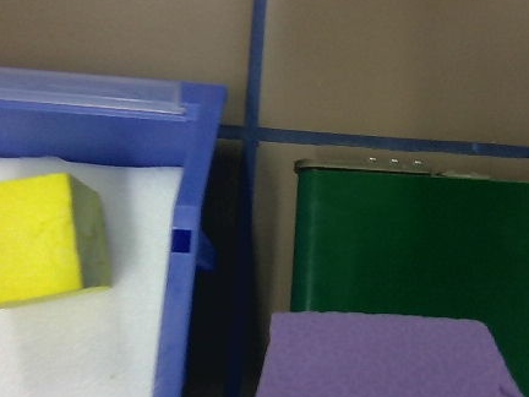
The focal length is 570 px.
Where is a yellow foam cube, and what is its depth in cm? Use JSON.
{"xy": [30, 241], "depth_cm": 28.5}
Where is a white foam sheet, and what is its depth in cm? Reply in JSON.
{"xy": [45, 382], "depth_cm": 33.4}
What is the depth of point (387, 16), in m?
0.426
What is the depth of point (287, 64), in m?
0.412
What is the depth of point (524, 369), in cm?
33.1
